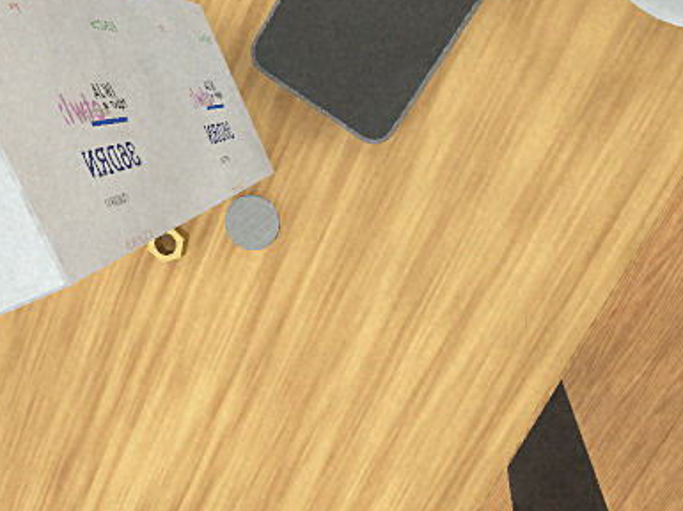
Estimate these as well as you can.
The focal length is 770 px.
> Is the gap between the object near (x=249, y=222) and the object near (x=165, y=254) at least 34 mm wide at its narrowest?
no
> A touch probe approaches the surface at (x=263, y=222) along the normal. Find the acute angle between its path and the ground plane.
90°
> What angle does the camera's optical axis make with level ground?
75°
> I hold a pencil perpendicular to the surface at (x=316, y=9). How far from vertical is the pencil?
0°
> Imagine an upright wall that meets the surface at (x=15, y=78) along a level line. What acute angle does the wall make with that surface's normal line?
90°
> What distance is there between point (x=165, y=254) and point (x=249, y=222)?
42 mm
